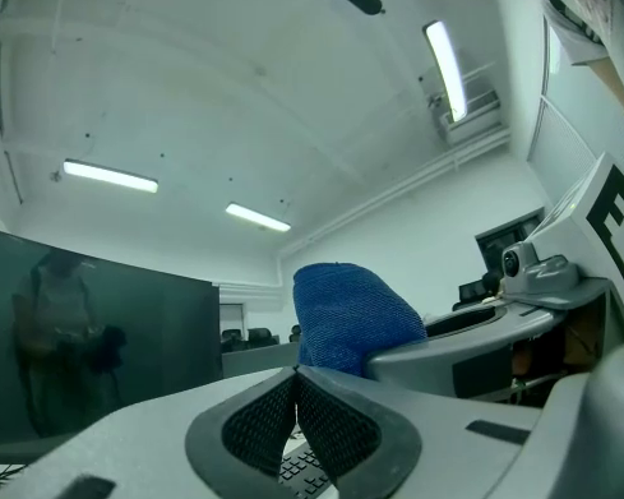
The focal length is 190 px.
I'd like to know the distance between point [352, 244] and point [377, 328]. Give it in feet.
11.4 feet.
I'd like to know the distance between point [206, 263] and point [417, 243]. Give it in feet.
11.9 feet.
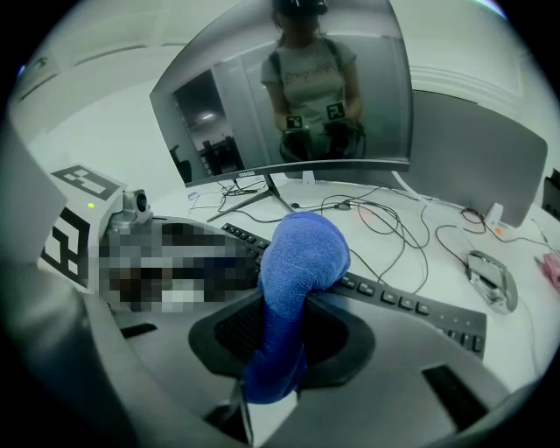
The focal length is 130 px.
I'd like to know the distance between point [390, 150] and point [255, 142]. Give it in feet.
0.8 feet.
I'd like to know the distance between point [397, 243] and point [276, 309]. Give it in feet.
0.7 feet.
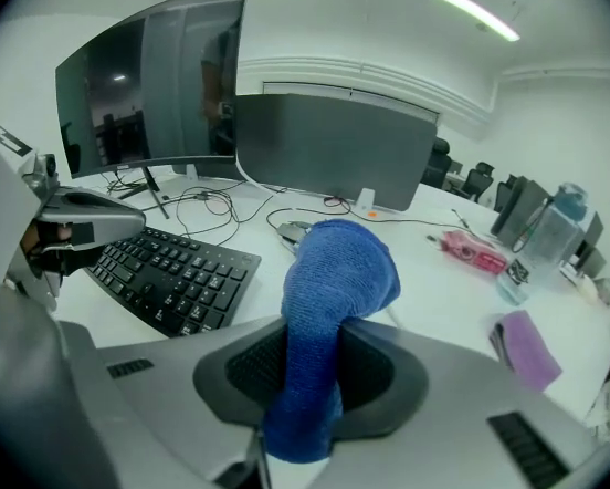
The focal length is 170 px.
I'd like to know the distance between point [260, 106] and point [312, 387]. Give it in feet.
1.6 feet.
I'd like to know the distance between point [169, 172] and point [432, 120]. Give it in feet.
13.0 feet.
